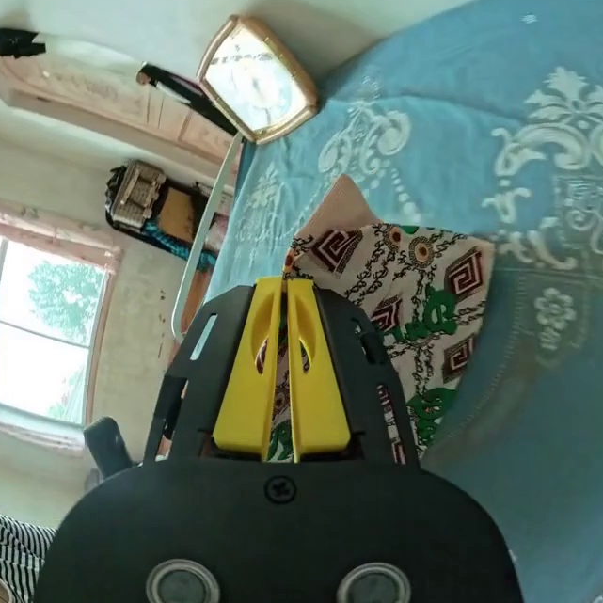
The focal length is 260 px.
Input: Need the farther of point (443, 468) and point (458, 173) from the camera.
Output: point (458, 173)
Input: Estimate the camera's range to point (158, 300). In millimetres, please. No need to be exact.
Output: 3090
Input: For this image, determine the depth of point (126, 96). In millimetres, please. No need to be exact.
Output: 1067
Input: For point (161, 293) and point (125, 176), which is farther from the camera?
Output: point (161, 293)
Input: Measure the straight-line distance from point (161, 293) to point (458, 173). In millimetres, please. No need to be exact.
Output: 3440
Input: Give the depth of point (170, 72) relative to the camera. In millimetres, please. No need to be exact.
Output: 785
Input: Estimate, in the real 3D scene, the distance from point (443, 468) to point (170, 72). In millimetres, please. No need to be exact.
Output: 1491
